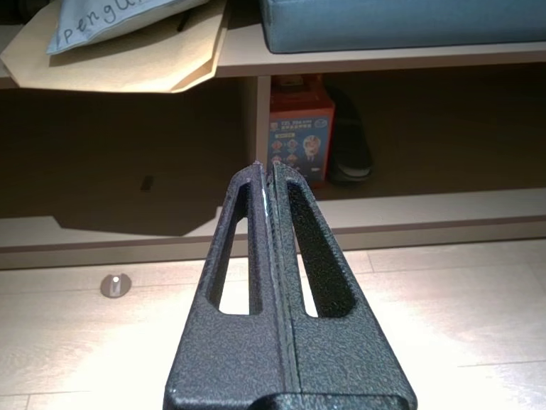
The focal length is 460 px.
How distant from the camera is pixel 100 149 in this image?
1040mm

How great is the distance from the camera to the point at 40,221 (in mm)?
883

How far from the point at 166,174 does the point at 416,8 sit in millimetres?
585

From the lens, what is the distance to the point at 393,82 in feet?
4.15

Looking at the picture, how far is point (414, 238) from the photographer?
0.96 metres

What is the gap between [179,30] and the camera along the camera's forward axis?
0.67 meters

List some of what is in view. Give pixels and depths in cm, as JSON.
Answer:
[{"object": "pale plank floor", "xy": [480, 306], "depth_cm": 89.6}]

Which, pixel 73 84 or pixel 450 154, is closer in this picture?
pixel 73 84

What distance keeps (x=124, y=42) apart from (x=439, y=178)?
69.4cm

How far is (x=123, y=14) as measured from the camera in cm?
61.2

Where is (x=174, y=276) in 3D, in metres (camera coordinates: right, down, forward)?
(-0.196, 0.141, 0.904)

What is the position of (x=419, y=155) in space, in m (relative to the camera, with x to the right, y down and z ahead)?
(0.321, -0.110, 1.063)

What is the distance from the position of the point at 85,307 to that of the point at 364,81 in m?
0.90

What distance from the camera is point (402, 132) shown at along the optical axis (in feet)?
3.67

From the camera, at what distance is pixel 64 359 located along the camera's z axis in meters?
0.78

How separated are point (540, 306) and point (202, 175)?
0.69 meters

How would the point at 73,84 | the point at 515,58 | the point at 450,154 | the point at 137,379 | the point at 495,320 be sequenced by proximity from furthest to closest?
the point at 450,154, the point at 495,320, the point at 137,379, the point at 515,58, the point at 73,84

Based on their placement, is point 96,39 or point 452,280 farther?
point 452,280
